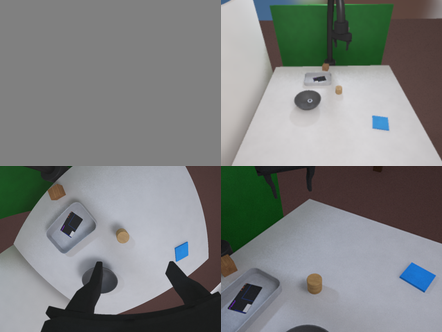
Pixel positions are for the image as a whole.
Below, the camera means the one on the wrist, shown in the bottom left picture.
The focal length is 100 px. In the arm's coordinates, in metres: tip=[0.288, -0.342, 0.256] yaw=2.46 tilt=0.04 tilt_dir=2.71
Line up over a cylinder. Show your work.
Cylinder: at (122, 236)
Going straight down, the gripper lands at: (115, 220)
Error right in the picture ≈ 0.019 m
Error up in the picture ≈ -0.044 m
Picture right, in the arm's axes = (cos(yaw), sin(yaw)) = (cos(2.46), sin(2.46)) = (-0.777, 0.630)
Picture up, in the arm's axes = (-sin(yaw), cos(yaw)) = (-0.630, -0.777)
Move = error right · picture right + error up · picture up = 0.019 · (-0.777, 0.630) + (-0.044) · (-0.630, -0.777) = (0.013, 0.046) m
Target = tip + move = (0.288, -0.342) + (0.013, 0.046) = (0.301, -0.296) m
Distance to move = √(0.013² + 0.046²) = 0.048 m
Already lined up (within 0.02 m)? 0.048 ≥ 0.02, so no
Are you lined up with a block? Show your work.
Block: at (56, 192)
Going straight down, the gripper lands at: (115, 220)
Error right in the picture ≈ -0.193 m
Error up in the picture ≈ 0.110 m
Picture right, in the arm's axes = (cos(yaw), sin(yaw)) = (cos(2.46), sin(2.46)) = (-0.777, 0.630)
Picture up, in the arm's axes = (-sin(yaw), cos(yaw)) = (-0.630, -0.777)
Move = error right · picture right + error up · picture up = -0.193 · (-0.777, 0.630) + 0.110 · (-0.630, -0.777) = (0.081, -0.207) m
Target = tip + move = (0.288, -0.342) + (0.081, -0.207) = (0.369, -0.549) m
Distance to move = √(0.081² + (-0.207)²) = 0.222 m
Lined up (within 0.02 m)? 0.222 ≥ 0.02, so no
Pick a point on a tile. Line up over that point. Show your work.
Tile: at (181, 251)
Going straight down, the gripper lands at: (115, 220)
Error right in the picture ≈ 0.321 m
Error up in the picture ≈ -0.123 m
Picture right, in the arm's axes = (cos(yaw), sin(yaw)) = (cos(2.46), sin(2.46)) = (-0.777, 0.630)
Picture up, in the arm's axes = (-sin(yaw), cos(yaw)) = (-0.630, -0.777)
Move = error right · picture right + error up · picture up = 0.321 · (-0.777, 0.630) + (-0.123) · (-0.630, -0.777) = (-0.172, 0.298) m
Target = tip + move = (0.288, -0.342) + (-0.172, 0.298) = (0.116, -0.044) m
Distance to move = √((-0.172)² + 0.298²) = 0.344 m
Already lined up (within 0.02 m)? 0.344 ≥ 0.02, so no
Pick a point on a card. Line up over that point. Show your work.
Card: at (71, 224)
Going straight down, the gripper lands at: (115, 220)
Error right in the picture ≈ -0.162 m
Error up in the picture ≈ -0.009 m
Picture right, in the arm's axes = (cos(yaw), sin(yaw)) = (cos(2.46), sin(2.46)) = (-0.777, 0.630)
Picture up, in the arm's axes = (-sin(yaw), cos(yaw)) = (-0.630, -0.777)
Move = error right · picture right + error up · picture up = -0.162 · (-0.777, 0.630) + (-0.009) · (-0.630, -0.777) = (0.132, -0.095) m
Target = tip + move = (0.288, -0.342) + (0.132, -0.095) = (0.420, -0.437) m
Distance to move = √(0.132² + (-0.095)²) = 0.163 m
Already lined up (within 0.02 m)? 0.163 ≥ 0.02, so no
